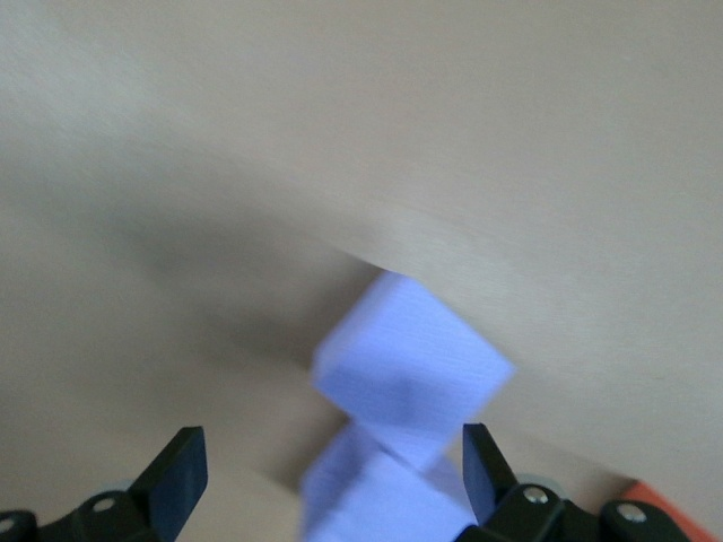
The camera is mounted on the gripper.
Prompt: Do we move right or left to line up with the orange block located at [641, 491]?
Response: right

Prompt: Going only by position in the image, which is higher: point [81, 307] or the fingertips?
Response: point [81, 307]

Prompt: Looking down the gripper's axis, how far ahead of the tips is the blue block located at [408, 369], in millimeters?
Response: 20mm

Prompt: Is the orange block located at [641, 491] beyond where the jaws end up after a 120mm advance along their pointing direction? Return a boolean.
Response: false

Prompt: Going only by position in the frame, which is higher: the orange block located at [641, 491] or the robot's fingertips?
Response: the robot's fingertips

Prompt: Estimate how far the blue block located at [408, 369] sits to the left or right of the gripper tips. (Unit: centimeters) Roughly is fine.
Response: 3cm to the right

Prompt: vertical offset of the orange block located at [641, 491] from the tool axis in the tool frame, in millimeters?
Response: 73mm down

